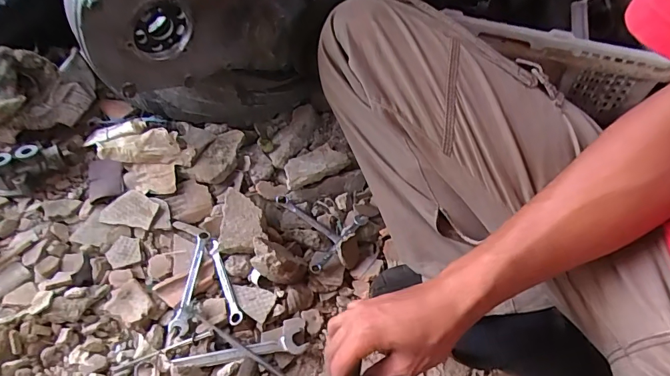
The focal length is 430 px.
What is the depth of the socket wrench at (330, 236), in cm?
67.0
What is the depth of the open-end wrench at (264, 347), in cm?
54.4
